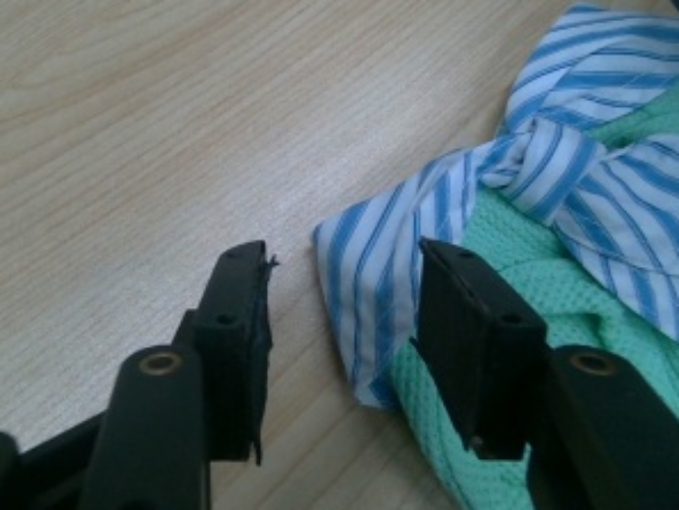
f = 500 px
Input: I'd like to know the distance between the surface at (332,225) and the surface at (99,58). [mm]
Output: 86 millimetres.
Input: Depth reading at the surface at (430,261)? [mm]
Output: 91 millimetres.
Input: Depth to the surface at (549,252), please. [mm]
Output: 142 millimetres.
